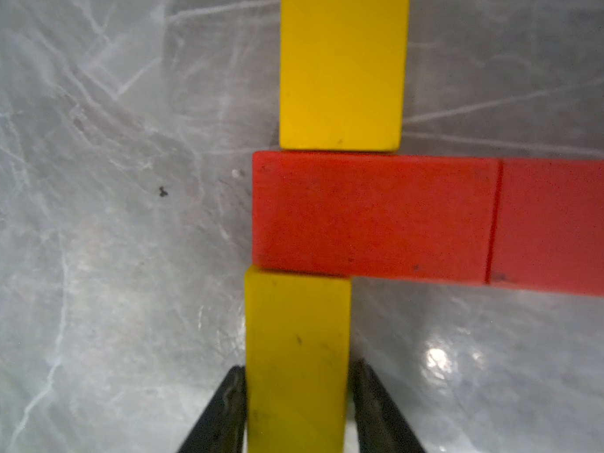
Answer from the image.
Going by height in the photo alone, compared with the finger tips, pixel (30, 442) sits lower.
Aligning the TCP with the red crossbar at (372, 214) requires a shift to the right.
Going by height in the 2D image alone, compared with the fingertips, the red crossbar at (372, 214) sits higher.
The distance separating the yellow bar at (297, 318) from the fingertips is 2.8 cm.
